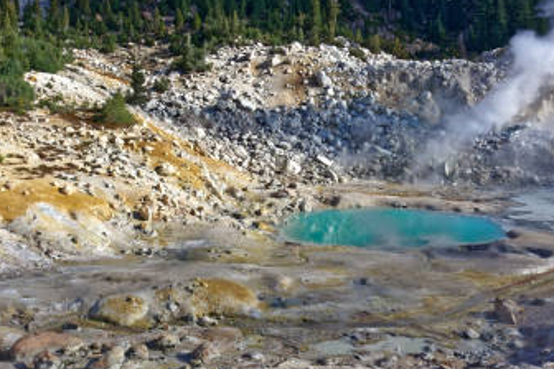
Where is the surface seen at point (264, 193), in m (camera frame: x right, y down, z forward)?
(-0.74, 0.50, 31.42)

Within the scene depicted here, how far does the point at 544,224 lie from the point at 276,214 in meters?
12.4

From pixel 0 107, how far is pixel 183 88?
1583cm

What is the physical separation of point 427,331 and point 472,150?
2796 centimetres

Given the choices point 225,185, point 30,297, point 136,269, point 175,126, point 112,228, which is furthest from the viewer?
point 175,126

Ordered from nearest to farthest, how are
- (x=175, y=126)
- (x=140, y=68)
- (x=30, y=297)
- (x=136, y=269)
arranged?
(x=30, y=297) < (x=136, y=269) < (x=175, y=126) < (x=140, y=68)

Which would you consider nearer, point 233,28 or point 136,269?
point 136,269

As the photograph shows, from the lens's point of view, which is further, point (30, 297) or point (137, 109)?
point (137, 109)

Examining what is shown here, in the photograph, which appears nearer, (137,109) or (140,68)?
(137,109)

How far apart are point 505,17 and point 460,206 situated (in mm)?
50231

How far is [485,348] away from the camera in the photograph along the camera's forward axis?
46.1 ft

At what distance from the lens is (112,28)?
2318 inches

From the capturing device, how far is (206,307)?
15.6 metres

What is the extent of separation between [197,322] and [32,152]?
47.6ft

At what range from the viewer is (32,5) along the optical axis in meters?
60.4

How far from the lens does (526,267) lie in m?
20.1

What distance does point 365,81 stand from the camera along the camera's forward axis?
152 feet

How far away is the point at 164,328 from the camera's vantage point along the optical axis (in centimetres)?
1435

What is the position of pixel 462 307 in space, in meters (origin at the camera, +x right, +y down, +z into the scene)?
(5.40, 3.60, 16.83)

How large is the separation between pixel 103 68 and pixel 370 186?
978 inches

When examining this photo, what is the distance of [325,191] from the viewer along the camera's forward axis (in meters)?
33.2

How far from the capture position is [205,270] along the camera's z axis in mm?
17840

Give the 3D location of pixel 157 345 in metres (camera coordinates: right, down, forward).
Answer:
(-2.82, 3.77, 12.95)
